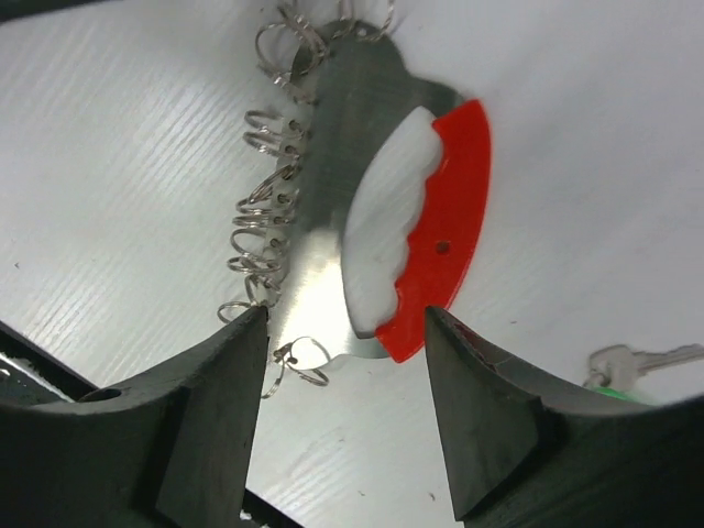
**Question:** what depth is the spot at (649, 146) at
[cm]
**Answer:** 16.7 cm

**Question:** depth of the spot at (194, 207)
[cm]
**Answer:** 18.2 cm

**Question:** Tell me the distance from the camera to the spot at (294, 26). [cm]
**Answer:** 15.6 cm

